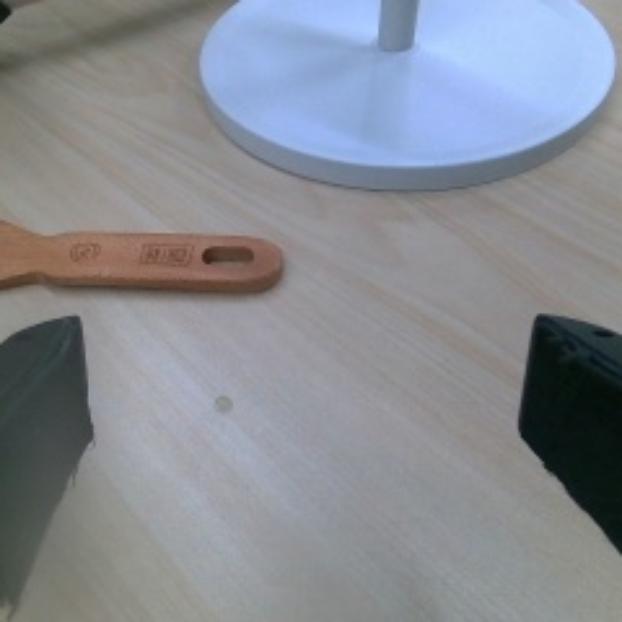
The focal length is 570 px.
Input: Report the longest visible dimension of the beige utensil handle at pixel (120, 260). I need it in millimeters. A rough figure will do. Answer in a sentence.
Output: It's about 93 millimetres long.
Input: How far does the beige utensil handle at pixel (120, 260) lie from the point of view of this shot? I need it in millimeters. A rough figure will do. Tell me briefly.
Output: Roughly 220 millimetres from the viewpoint.
